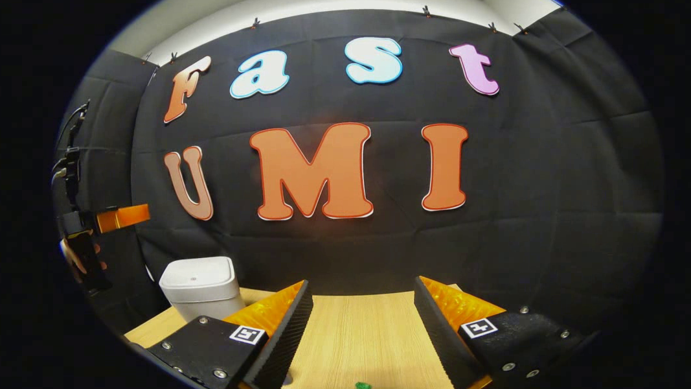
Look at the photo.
Out of pixel 473,272 and pixel 449,46, closest to the camera is pixel 449,46.
From where the picture was taken, pixel 194,172 is about 60.2 centimetres away.
Pixel 276,263 sits 69.9 centimetres from the camera.
The image puts pixel 348,117 at a depth of 58.9 centimetres.
The direct distance between pixel 473,272 and pixel 348,117 works out to 78.8 centimetres.
Straight-line distance, pixel 194,172 to pixel 449,46: 106.6 centimetres.
The estimated depth of pixel 363,144 from the camera is 59.6 centimetres.
Taking depth into account, pixel 276,263 and pixel 363,144 are 55.5 centimetres apart.
